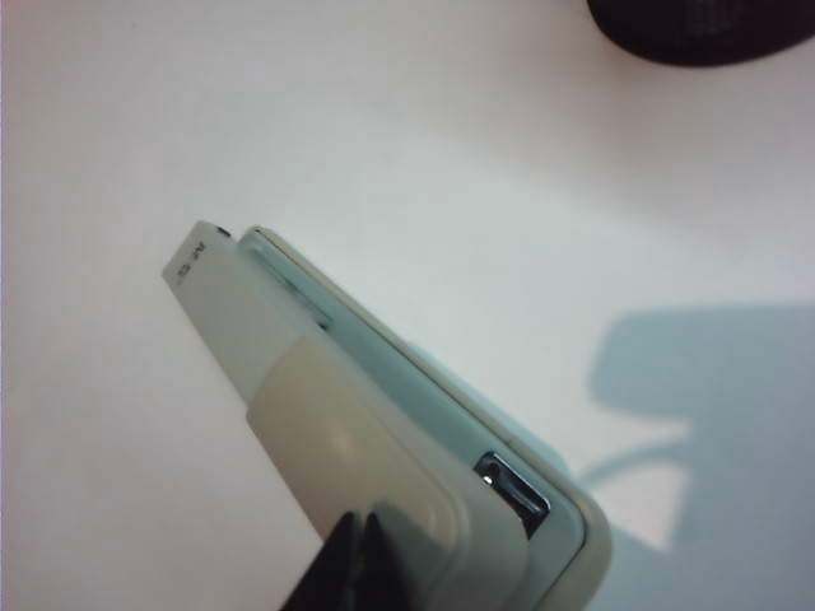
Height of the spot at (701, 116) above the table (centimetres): 0.0
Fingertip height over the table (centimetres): 6.3
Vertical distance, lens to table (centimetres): 15.0
